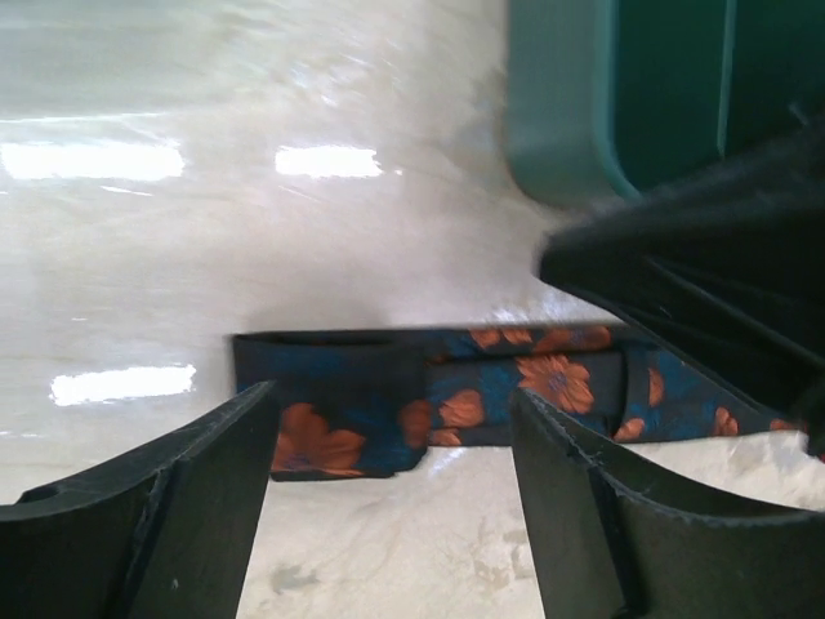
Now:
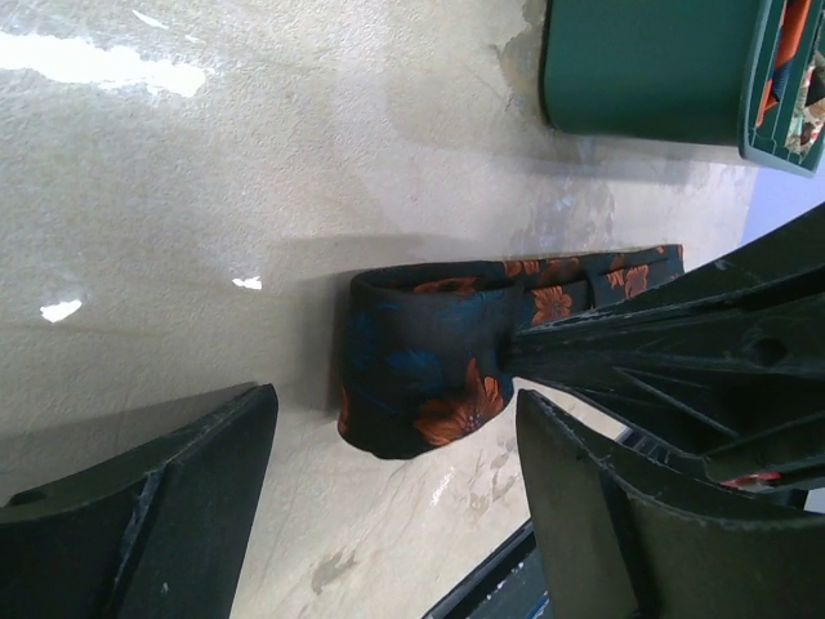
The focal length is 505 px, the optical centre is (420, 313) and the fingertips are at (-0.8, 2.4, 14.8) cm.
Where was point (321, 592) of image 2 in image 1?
[281, 594]
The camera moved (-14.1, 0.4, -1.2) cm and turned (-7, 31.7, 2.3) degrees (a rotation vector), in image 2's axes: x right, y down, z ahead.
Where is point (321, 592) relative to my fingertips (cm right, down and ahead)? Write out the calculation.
Match in image 1: (281, 594)
Lens distortion: small
Without the rotation = (281, 594) rotated by (7, -31.7, -2.3) degrees = (-76, 619)
Shift in x = -76 − 321 = -397 px
Pixels from centre = -76 − 420 = -496 px
Depth = (focal length × move right − pixels from centre × move ahead) / shift = (505 × (-14.1) − (-496) × (-1.2)) / (-397) = (-7120.5 − 595.2) / (-397) = -7715.7 / (-397) = 19.4 cm
Right of the camera = (x − centre x) × depth / focal length = (321 − 420) × 19.4 / 505 = -3.8 cm
Down from the camera = (y − centre y) × depth / focal length = (592 − 313) × 19.4 / 505 = 10.7 cm
Offset = (right, down, depth) − fingertips = (-3.8, 10.7, 19.4) − (-0.8, 2.4, 14.8) = (-3.0, 8.3, 4.6) cm
Between the fingers? no
